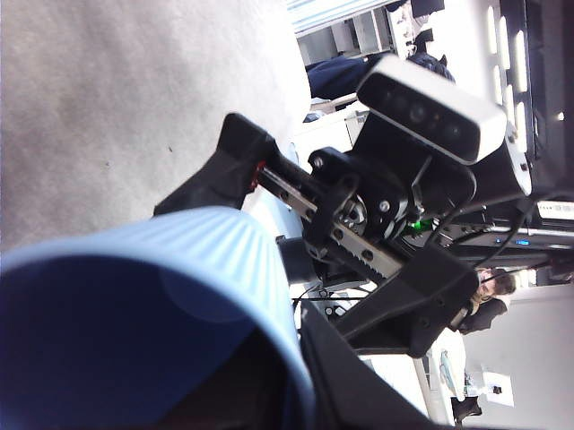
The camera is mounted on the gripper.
3D dist the surface at (389, 56) to the surface at (108, 309) (cm): 17.0
the surface at (108, 309) distance from lens (cm): 12.9
the surface at (317, 243) depth value (cm): 23.4
farther of the surface at (513, 173) and the surface at (186, 264): surface at (513, 173)
